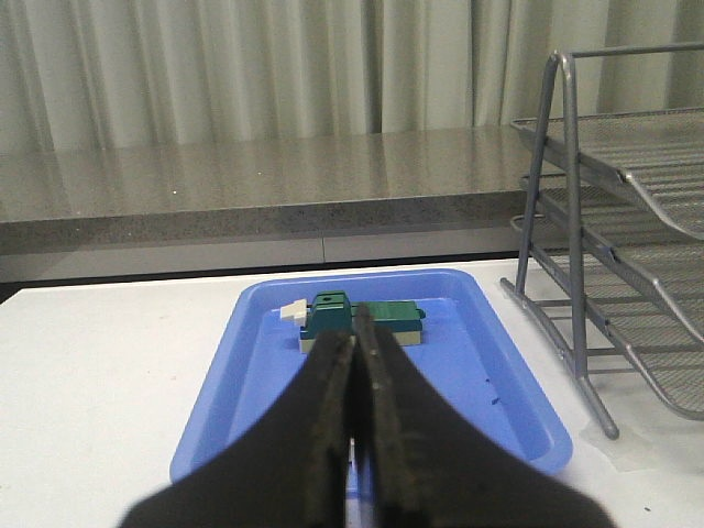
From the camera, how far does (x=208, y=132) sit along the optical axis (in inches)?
53.06

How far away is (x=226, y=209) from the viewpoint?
27.93 inches

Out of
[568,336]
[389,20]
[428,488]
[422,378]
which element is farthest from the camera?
[389,20]

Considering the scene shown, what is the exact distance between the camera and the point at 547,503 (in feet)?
0.199

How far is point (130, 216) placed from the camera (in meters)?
0.711

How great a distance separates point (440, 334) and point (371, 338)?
44.9cm

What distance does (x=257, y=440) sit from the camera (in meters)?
0.074

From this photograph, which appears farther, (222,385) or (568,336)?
(568,336)

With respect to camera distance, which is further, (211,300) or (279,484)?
(211,300)

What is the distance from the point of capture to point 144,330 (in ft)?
1.981

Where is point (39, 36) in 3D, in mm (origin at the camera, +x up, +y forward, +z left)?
(450, 1207, 697)

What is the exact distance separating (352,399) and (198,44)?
133.0 centimetres

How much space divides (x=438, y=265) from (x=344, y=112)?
69.8 cm

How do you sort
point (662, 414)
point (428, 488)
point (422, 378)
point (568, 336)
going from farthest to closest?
1. point (568, 336)
2. point (662, 414)
3. point (422, 378)
4. point (428, 488)

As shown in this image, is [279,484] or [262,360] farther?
[262,360]

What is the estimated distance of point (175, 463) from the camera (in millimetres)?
365

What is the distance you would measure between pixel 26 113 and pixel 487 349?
1258 mm

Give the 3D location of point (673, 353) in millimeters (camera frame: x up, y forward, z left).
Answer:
(-99, 472, -278)

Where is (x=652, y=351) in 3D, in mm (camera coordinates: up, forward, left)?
(-97, 471, -259)

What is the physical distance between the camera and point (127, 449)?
1.378 ft

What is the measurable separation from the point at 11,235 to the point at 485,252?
0.634 m

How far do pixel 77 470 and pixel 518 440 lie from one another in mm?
324

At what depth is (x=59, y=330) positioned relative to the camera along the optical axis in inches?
24.31
